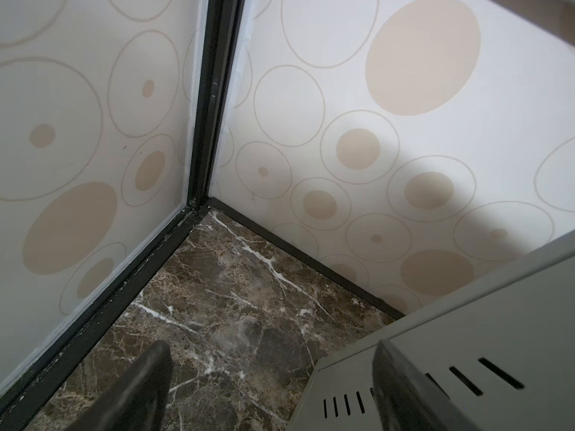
point column 529, row 195 observed depth - 0.32 m.
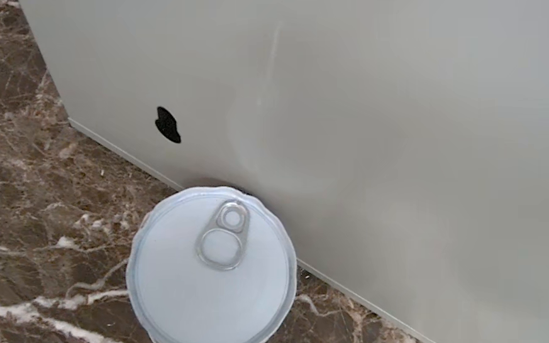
point column 187, row 213 observed depth - 0.19 m.
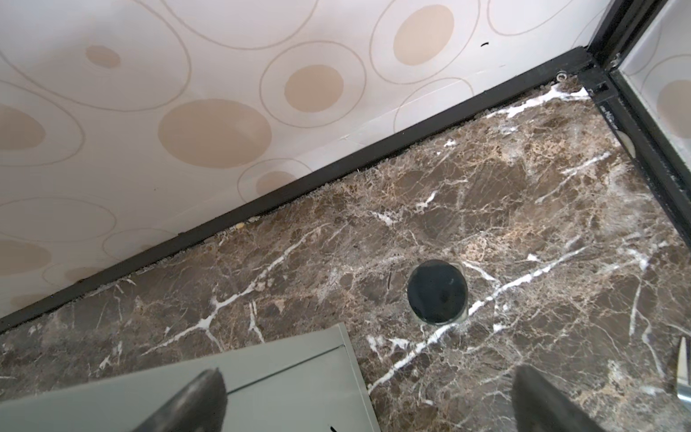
point column 547, row 207 observed depth - 0.29 m.
